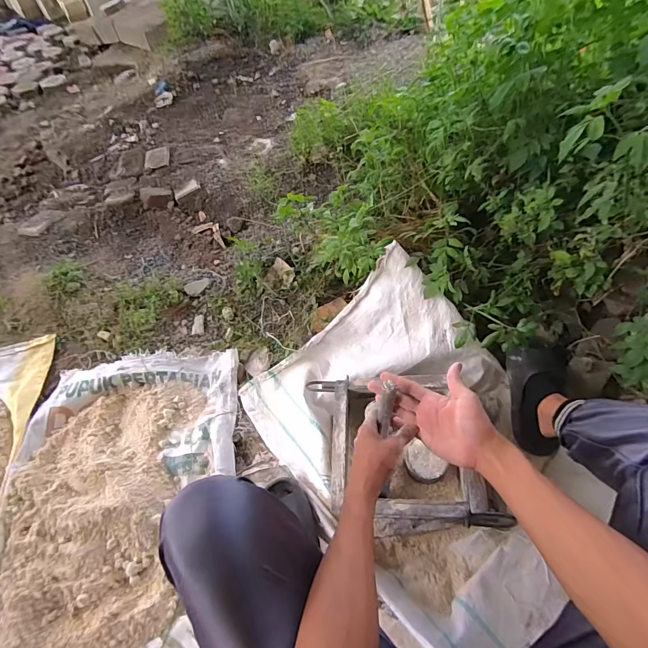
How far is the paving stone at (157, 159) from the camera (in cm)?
159.2
